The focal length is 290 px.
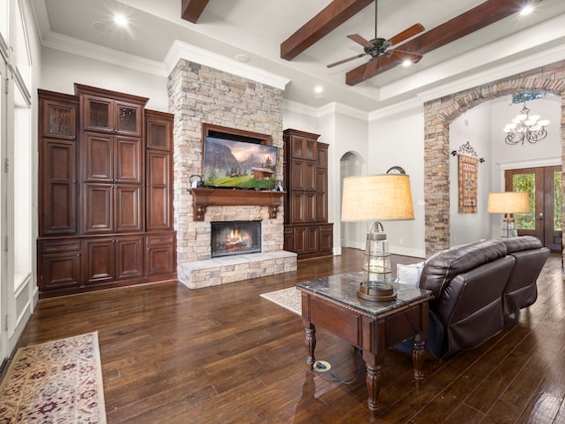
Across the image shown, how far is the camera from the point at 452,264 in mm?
2044

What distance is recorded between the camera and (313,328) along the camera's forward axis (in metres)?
2.22

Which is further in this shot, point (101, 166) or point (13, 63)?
point (101, 166)

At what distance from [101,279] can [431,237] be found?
653 cm

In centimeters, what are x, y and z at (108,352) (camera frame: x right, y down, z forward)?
(-150, 121, 249)

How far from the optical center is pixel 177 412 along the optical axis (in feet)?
5.72

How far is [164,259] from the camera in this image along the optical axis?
15.7ft

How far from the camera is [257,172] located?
5.32 meters

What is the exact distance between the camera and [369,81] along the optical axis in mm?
6696

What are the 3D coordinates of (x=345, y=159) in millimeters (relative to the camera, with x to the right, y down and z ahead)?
(1906, -1600, 8694)

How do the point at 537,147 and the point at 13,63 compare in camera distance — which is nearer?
the point at 13,63

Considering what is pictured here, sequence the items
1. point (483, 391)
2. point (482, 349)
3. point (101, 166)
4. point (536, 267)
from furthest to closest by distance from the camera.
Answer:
point (101, 166) > point (536, 267) > point (482, 349) > point (483, 391)

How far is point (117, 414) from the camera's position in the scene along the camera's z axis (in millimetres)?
1727

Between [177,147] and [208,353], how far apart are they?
137 inches

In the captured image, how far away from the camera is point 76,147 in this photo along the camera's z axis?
13.5 feet

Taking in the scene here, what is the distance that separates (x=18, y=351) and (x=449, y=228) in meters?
7.40

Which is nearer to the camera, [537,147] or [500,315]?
[500,315]

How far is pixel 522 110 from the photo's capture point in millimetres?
7020

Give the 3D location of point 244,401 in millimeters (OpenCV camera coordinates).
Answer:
(-241, 1217, 1841)

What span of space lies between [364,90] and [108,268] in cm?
638

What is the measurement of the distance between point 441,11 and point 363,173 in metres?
4.22

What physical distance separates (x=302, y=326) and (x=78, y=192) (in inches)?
144

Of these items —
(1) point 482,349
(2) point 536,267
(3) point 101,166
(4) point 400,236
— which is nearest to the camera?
(1) point 482,349
